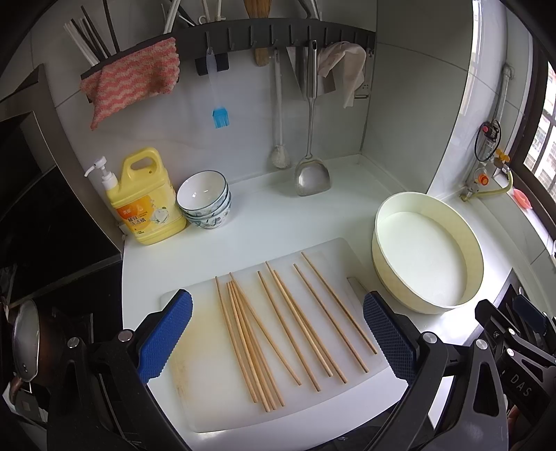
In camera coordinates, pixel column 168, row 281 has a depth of 395 millimeters.
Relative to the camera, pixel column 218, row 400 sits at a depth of 244 millimeters.
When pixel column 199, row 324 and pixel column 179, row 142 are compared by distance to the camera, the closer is pixel column 199, row 324.
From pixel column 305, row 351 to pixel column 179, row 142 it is 470 millimeters.
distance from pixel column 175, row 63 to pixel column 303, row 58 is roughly 245 millimeters
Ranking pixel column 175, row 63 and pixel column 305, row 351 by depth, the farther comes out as pixel column 305, row 351.
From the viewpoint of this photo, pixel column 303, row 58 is 312 millimeters away.
